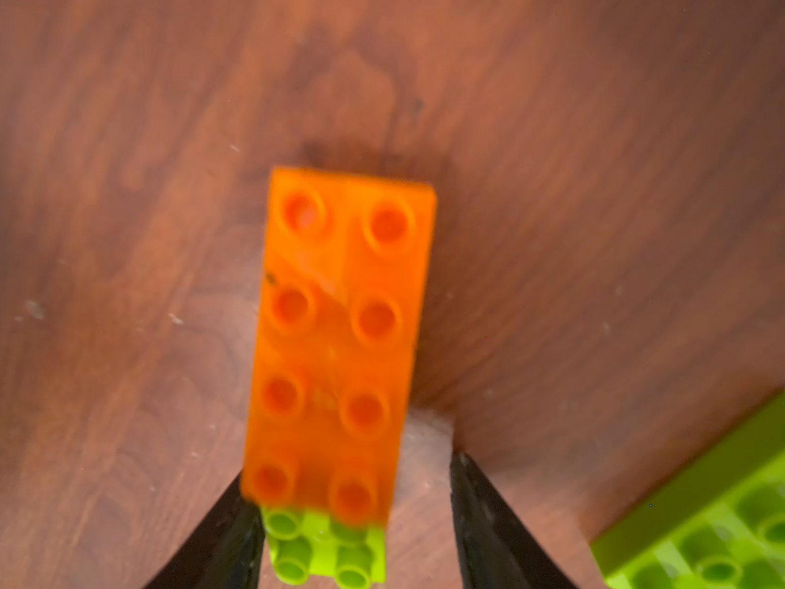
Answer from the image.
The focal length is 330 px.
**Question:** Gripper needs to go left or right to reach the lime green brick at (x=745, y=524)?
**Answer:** right

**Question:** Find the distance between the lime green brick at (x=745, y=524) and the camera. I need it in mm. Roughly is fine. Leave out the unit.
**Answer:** 74

